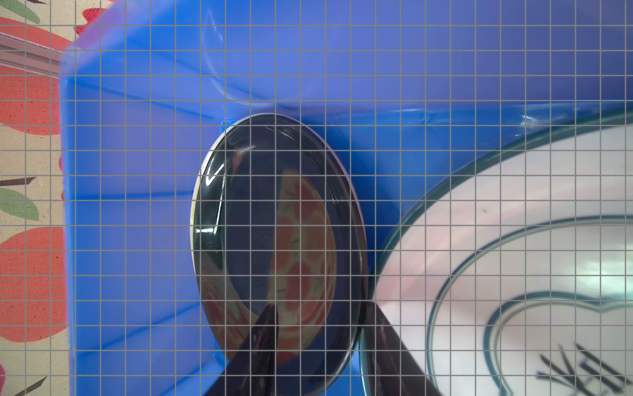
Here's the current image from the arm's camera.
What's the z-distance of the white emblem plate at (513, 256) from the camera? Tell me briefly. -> Roughly 0.084 m.
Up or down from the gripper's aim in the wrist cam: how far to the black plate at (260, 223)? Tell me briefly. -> Just 0.005 m up.
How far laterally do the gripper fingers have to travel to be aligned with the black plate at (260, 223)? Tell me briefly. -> Maybe 0.036 m to the left.
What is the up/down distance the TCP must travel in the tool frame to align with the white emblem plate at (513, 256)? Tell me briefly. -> Moving 0.028 m up aligns it.
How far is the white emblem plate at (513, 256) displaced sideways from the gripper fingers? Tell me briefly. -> About 0.075 m to the right.
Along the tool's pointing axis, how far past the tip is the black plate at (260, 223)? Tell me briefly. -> I'd say 0.058 m.
